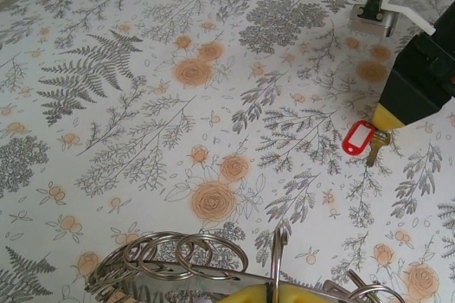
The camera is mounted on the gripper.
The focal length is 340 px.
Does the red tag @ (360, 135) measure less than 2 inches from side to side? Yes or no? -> yes
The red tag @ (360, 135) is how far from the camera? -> 36.4 centimeters, roughly.
